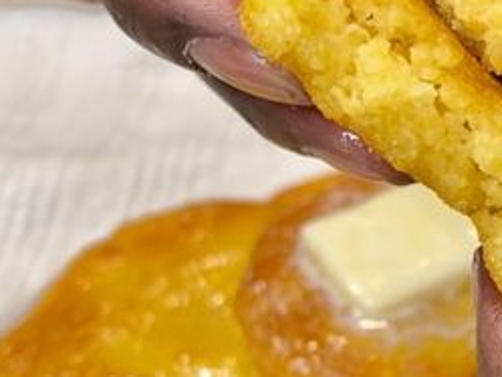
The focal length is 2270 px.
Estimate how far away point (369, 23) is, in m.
0.292
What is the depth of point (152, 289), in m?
0.430
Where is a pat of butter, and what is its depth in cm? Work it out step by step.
Pixel: (392, 248)
Endpoints: (311, 259), (476, 240)
Apparent size = √((476 - 311)² + (259 - 240)²) = 166 px
Physical size ≈ 3.0 cm
Depth = focal length · physical size / apparent size = 2270 · 3.0 / 166 = 41.0 cm
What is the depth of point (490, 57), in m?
0.294
